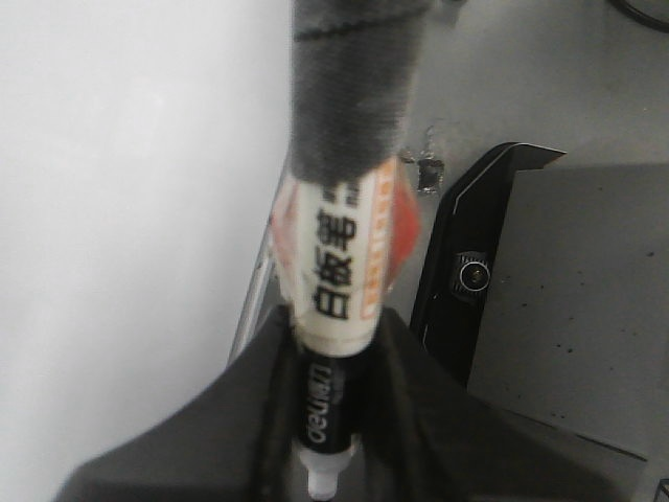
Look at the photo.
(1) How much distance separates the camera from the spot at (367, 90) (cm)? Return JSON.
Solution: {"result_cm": 7.7}
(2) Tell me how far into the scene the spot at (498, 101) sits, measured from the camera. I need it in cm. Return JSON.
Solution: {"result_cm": 106.4}
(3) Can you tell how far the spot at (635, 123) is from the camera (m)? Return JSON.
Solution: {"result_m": 1.059}
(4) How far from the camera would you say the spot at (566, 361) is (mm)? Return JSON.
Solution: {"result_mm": 621}
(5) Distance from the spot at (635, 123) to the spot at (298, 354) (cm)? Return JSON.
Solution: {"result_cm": 116.1}
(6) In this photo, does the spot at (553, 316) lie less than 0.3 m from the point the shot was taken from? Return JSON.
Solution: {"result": false}
